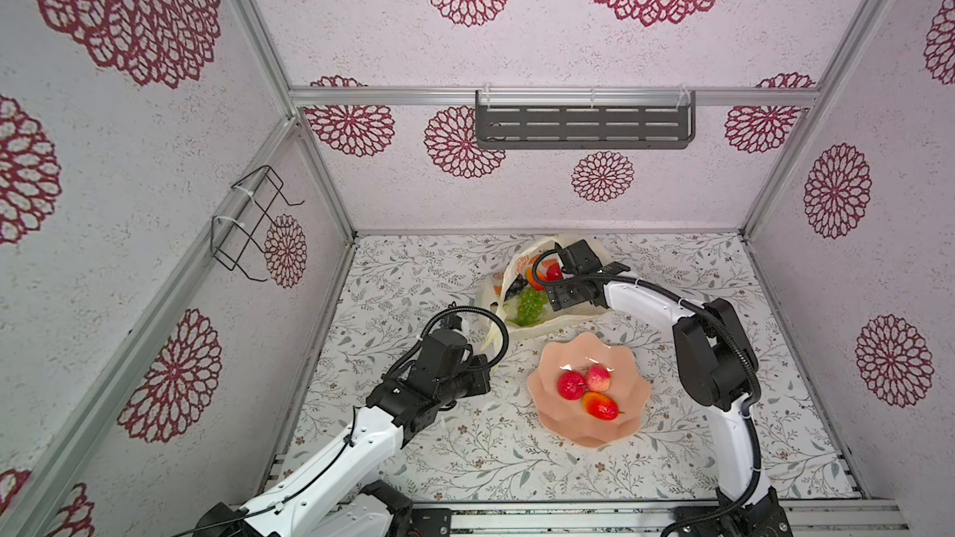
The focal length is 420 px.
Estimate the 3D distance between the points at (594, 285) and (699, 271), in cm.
53.0
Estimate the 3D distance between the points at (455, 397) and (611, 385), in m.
0.38
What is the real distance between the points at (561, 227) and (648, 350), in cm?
46.4
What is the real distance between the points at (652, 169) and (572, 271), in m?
0.48
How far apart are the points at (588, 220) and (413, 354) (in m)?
0.78
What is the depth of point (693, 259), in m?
1.18
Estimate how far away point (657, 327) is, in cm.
65.4
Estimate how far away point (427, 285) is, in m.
1.12
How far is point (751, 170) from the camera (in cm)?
112.8
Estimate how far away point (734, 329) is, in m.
0.59
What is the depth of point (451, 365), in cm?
64.2
